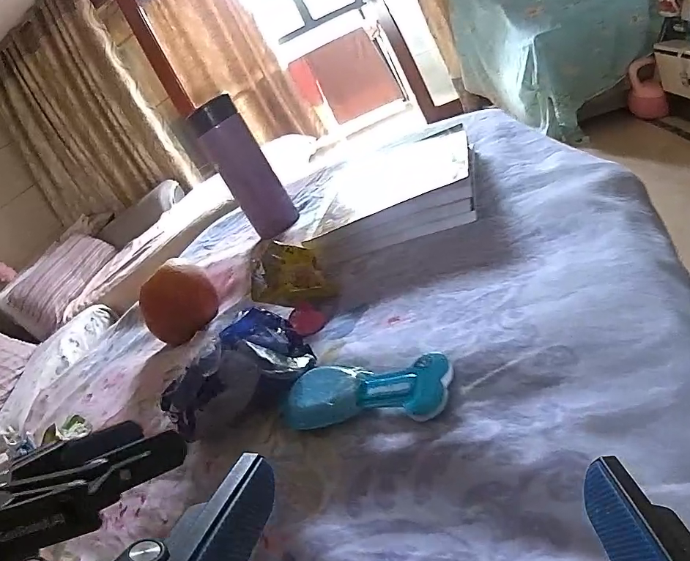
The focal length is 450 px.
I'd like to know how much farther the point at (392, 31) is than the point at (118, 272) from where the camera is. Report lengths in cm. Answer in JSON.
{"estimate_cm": 41.3}

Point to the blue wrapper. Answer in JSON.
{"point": [248, 369]}

